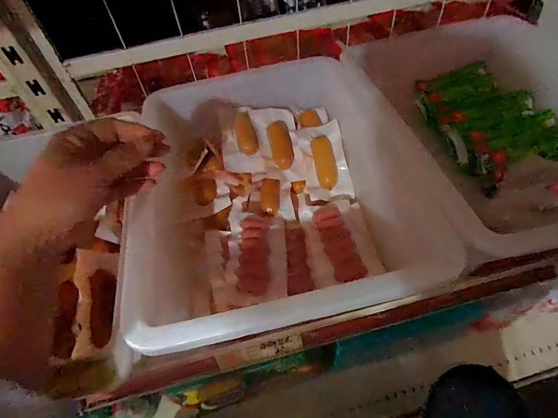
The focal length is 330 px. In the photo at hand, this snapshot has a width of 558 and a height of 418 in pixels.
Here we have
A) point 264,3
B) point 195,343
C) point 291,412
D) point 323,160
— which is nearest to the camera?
point 195,343

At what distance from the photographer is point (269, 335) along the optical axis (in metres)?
0.33

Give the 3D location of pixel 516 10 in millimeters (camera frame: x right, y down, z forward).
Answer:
(347, -291, 479)

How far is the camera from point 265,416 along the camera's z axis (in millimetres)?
672

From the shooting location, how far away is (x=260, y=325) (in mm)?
320

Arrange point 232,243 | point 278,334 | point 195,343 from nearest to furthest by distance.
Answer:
point 195,343
point 278,334
point 232,243

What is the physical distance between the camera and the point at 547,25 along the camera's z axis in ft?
1.46

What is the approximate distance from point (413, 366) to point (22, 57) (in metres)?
0.87

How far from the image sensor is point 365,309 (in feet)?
1.13

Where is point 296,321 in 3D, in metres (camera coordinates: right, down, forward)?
(0.018, 0.115, 0.336)

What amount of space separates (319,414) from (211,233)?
0.54 meters

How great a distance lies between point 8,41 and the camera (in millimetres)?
366

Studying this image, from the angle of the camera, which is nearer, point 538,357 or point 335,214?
point 335,214

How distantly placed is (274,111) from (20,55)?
0.31m

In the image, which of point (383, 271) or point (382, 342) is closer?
point (383, 271)

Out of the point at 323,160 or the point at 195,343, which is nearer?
the point at 195,343

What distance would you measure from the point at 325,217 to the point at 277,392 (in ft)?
1.61

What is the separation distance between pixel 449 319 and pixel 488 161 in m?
0.45

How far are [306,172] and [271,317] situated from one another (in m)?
0.19

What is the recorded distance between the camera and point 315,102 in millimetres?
489

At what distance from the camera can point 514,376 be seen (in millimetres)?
712

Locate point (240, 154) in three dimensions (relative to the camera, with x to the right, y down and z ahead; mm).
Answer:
(-50, -71, 423)

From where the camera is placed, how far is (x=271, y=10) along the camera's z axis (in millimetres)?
1567
